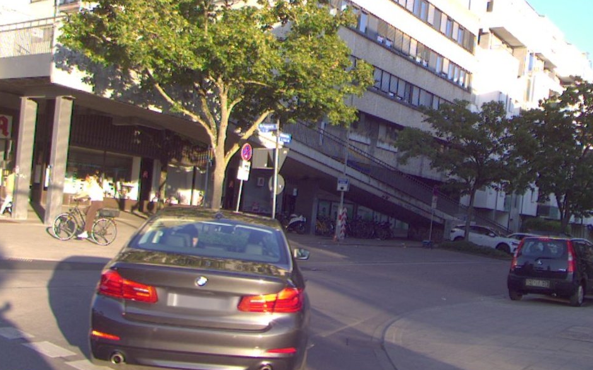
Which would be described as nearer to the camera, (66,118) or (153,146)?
(66,118)

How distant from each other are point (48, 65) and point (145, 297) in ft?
58.2

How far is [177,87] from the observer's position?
77.5ft

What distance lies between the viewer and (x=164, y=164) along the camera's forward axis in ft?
105

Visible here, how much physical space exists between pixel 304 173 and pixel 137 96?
39.2ft

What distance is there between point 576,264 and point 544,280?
0.78 m

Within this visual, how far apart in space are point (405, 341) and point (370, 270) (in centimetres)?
1051

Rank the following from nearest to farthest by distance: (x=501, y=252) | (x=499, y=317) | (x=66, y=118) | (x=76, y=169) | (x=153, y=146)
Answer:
(x=499, y=317)
(x=66, y=118)
(x=153, y=146)
(x=501, y=252)
(x=76, y=169)

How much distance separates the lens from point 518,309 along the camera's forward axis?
485 inches

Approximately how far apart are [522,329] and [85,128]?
2857 cm

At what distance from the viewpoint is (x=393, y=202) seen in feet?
121

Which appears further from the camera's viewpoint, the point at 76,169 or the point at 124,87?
the point at 76,169

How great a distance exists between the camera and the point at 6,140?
113 feet

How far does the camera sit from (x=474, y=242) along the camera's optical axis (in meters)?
36.6

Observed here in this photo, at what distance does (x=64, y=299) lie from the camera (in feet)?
28.3

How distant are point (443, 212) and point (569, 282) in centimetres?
2867

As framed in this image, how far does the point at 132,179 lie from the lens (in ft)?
121

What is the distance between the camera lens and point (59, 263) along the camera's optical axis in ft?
45.7

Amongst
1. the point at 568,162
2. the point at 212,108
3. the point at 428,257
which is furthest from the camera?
the point at 568,162

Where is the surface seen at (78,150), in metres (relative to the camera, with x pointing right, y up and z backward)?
(-11.70, 1.75, -35.23)

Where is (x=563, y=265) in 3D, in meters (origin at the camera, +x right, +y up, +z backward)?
(5.97, -1.71, -13.36)

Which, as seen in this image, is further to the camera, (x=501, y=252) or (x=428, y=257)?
(x=501, y=252)

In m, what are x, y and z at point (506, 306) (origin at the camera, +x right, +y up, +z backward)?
(4.58, -2.53, -13.03)
